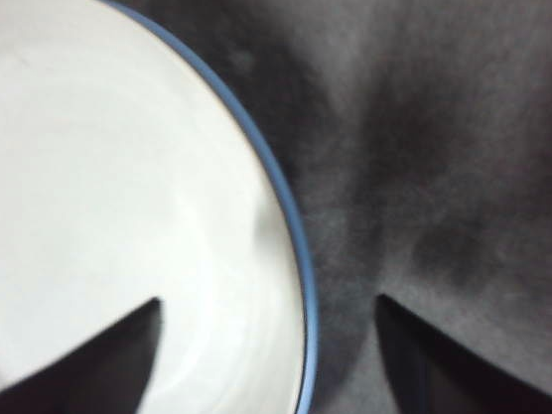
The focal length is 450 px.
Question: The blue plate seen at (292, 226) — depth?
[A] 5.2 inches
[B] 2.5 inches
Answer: A

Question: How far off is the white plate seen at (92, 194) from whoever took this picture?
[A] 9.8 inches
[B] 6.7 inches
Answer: B

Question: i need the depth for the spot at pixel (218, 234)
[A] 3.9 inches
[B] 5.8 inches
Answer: B

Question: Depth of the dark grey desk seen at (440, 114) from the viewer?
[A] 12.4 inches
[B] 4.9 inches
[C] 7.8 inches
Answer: B

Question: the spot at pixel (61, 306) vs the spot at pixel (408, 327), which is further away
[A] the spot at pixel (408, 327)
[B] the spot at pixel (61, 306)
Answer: B

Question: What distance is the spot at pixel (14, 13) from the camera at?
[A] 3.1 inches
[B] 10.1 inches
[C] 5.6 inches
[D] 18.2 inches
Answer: C

